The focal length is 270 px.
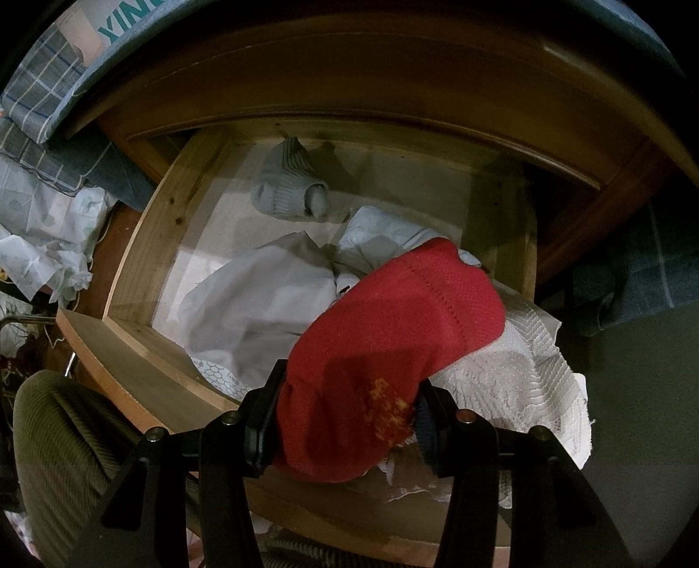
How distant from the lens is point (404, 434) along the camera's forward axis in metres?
0.092

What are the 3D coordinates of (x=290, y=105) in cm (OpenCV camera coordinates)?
(-3.1, -10.4, 11.7)

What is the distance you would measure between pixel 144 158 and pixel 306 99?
23.1 centimetres

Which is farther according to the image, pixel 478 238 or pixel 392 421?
pixel 478 238

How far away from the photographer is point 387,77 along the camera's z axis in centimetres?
8.5

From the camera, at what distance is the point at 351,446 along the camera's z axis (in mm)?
88

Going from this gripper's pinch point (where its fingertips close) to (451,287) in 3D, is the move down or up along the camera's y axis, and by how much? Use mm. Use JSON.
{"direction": "up", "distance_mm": 40}

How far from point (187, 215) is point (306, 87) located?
0.249 meters

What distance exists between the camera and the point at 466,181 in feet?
0.803

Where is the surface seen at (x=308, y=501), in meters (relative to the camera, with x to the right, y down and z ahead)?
(-0.016, 0.083, 0.085)

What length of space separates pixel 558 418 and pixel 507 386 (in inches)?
1.24

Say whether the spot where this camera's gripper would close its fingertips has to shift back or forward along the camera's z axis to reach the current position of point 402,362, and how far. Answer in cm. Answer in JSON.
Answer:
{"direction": "back", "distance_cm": 3.6}

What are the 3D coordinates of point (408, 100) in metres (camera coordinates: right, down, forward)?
(0.027, -0.088, 0.095)

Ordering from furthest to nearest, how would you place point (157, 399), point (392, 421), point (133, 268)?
point (133, 268), point (157, 399), point (392, 421)

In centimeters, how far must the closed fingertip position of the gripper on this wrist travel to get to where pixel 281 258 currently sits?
8.7

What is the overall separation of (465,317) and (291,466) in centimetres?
8.6

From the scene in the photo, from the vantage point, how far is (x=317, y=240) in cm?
25.1

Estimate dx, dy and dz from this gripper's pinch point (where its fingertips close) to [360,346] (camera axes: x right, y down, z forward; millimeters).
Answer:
(3, -19, -34)

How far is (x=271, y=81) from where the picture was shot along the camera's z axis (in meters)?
0.100

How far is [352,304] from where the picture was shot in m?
0.104

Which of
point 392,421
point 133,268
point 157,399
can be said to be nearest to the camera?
point 392,421

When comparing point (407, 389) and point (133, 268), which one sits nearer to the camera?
point (407, 389)

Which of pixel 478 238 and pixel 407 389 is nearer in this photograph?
pixel 407 389

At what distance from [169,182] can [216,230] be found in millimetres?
83

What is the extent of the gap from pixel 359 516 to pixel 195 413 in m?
0.105

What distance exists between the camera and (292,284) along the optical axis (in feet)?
0.556

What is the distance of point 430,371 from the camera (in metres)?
0.095
